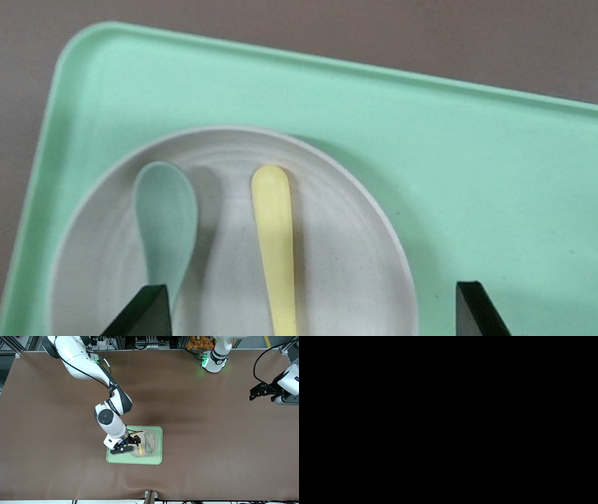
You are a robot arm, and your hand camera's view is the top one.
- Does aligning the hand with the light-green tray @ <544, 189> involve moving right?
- Yes.
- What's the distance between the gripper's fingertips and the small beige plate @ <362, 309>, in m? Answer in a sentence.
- The gap from the gripper tips to the small beige plate @ <362, 309> is around 0.111 m.
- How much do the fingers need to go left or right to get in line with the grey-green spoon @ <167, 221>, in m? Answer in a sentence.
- Seen from the wrist camera, the grey-green spoon @ <167, 221> is offset from the fingertips by 0.084 m left.
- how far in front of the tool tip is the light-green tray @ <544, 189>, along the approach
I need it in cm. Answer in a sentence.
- In the pointing direction, the distance still to close between the jaws and the light-green tray @ <544, 189> is 9.5 cm.
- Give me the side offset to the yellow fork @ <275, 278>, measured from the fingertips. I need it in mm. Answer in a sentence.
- In the left-right direction, the yellow fork @ <275, 278> is displaced from the claw by 26 mm left.
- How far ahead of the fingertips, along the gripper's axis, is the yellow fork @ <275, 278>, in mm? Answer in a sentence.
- The gripper's remaining advance to be level with the yellow fork @ <275, 278> is 94 mm.
